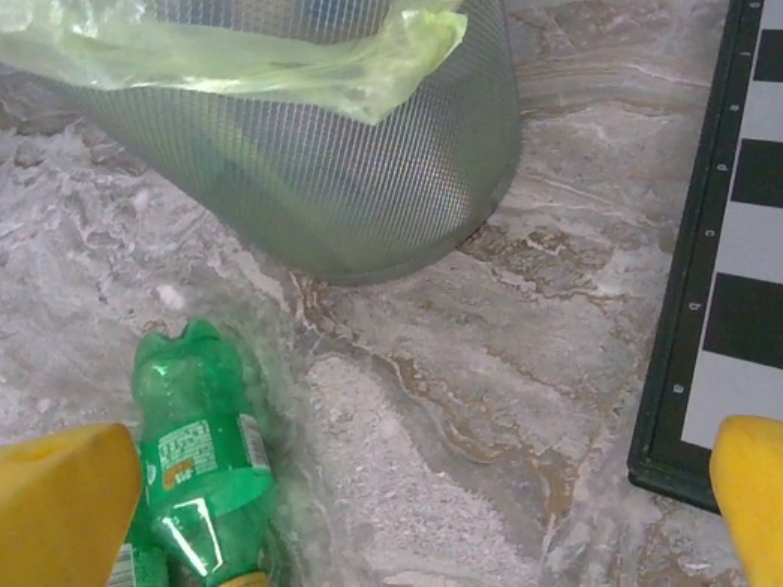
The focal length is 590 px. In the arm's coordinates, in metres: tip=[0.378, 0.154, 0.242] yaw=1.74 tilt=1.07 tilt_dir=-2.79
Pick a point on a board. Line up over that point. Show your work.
Board: pixel (779, 325)
Spot straight below the gripper: (578, 563)
Offset right in the picture ~ 0.103 m
Offset up in the picture ~ 0.083 m
Picture right, in the arm's axes = (cos(yaw), sin(yaw)) = (cos(1.74), sin(1.74)) = (-0.168, 0.986)
Picture up, in the arm's axes = (-sin(yaw), cos(yaw)) = (-0.986, -0.168)
Move = offset right * picture right + offset up * picture up = 0.103 * (-0.168, 0.986) + 0.083 * (-0.986, -0.168) = (-0.099, 0.088) m
Goal = tip + move = (0.378, 0.154) + (-0.099, 0.088) = (0.279, 0.242) m
Distance to move = sqrt((-0.099)**2 + 0.088**2) = 0.132 m
Already lined up (within 0.02 m)? 0.132 >= 0.02, so no
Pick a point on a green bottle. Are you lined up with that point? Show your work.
Green bottle: pixel (210, 482)
Spot straight below the gripper: (578, 563)
Offset right in the picture ~ -0.162 m
Offset up in the picture ~ 0.036 m
Picture right, in the arm's axes = (cos(yaw), sin(yaw)) = (cos(1.74), sin(1.74)) = (-0.168, 0.986)
Picture up, in the arm's axes = (-sin(yaw), cos(yaw)) = (-0.986, -0.168)
Move = offset right * picture right + offset up * picture up = -0.162 * (-0.168, 0.986) + 0.036 * (-0.986, -0.168) = (-0.008, -0.166) m
Goal = tip + move = (0.378, 0.154) + (-0.008, -0.166) = (0.370, -0.012) m
Distance to move = sqrt((-0.008)**2 + (-0.166)**2) = 0.166 m
Lined up (within 0.02 m)? 0.166 >= 0.02, so no
